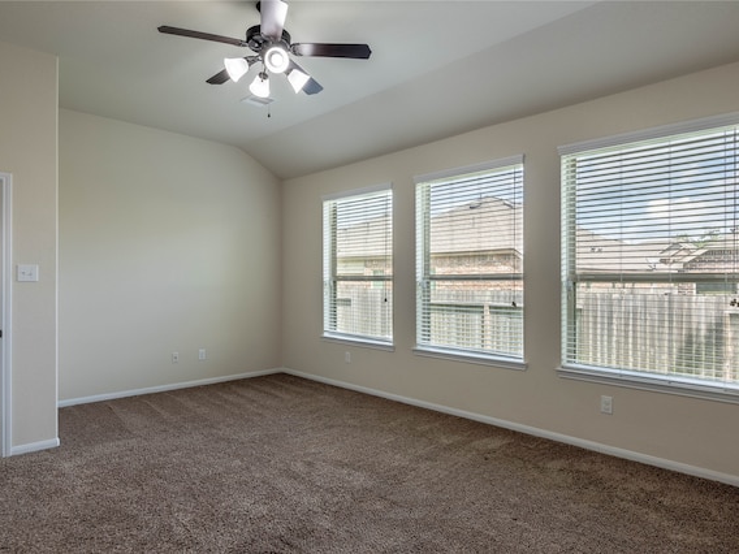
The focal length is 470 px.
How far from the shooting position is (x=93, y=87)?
4171 millimetres

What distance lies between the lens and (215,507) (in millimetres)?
2686

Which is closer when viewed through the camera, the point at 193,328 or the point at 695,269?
the point at 695,269

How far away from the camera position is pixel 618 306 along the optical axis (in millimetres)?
3543

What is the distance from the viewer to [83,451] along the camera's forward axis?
11.6 feet

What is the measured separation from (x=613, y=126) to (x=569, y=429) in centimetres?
235

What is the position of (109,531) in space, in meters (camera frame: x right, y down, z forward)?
(-1.35, 1.33, 2.44)

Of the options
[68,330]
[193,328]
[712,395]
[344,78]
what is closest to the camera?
[712,395]

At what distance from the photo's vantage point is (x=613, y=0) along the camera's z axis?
9.12 feet

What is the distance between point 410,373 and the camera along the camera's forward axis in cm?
491

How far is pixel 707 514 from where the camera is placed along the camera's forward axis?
8.64 feet

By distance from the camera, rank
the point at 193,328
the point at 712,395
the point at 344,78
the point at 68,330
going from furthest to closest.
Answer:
the point at 193,328
the point at 68,330
the point at 344,78
the point at 712,395

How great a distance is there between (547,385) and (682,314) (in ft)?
3.68

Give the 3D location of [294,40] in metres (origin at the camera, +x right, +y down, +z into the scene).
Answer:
(-0.54, -1.69, 3.36)

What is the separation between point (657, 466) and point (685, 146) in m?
2.21

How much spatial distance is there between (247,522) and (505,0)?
3337mm

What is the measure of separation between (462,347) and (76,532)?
128 inches

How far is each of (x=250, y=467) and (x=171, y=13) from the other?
3.06 m

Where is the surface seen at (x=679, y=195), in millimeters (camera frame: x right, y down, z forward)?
(2136, -560, 3250)

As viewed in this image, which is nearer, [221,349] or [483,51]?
[483,51]

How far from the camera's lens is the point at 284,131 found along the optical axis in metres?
5.37

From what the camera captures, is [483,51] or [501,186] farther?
[501,186]

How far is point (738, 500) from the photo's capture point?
2.79 metres
